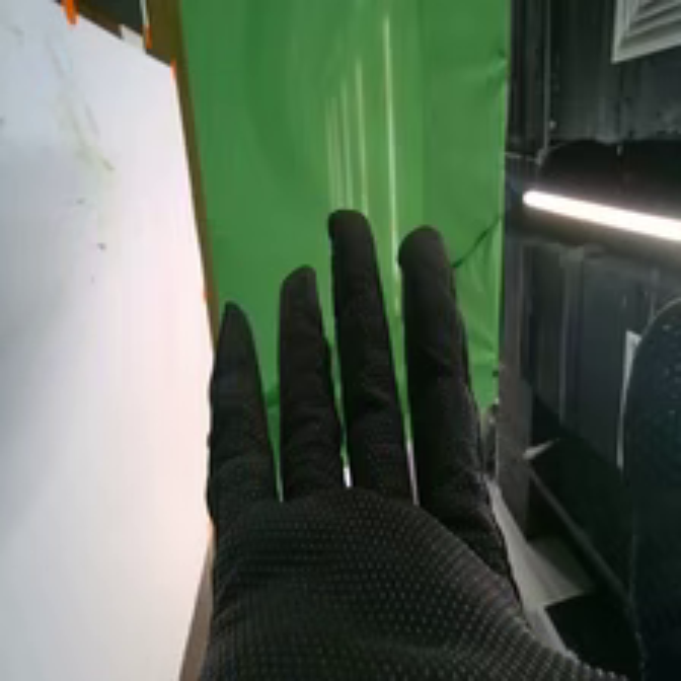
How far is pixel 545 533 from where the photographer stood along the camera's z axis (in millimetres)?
2990

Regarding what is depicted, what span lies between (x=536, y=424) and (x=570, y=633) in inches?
34.66

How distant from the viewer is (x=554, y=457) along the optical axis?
275.8 centimetres

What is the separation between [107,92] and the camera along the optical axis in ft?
0.83

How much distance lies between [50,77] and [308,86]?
1177 millimetres

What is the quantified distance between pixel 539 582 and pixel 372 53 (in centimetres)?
273.2

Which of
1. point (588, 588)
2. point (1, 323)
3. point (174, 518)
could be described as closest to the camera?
point (1, 323)

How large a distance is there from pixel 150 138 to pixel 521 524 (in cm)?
343.6

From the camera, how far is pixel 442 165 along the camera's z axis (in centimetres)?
145.2

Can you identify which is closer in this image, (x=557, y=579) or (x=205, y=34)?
(x=205, y=34)

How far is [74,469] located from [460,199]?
58.74 inches

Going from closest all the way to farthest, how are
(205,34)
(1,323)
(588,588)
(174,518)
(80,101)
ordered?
(1,323), (80,101), (174,518), (205,34), (588,588)

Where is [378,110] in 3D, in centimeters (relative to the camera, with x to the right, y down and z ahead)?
(13.6, -50.2, 134.6)

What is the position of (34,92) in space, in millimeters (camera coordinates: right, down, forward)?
(-166, -74, 183)

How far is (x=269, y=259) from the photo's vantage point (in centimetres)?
137.2

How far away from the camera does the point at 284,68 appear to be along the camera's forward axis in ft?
4.13

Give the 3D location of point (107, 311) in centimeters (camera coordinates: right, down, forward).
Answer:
(-16.1, -1.0, 23.3)

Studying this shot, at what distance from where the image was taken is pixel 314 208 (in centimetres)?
136.6

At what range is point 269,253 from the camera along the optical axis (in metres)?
1.37

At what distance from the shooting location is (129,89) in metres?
0.29

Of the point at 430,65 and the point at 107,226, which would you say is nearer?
the point at 107,226

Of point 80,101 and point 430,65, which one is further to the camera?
point 430,65

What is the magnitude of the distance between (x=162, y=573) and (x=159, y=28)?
31.6 centimetres
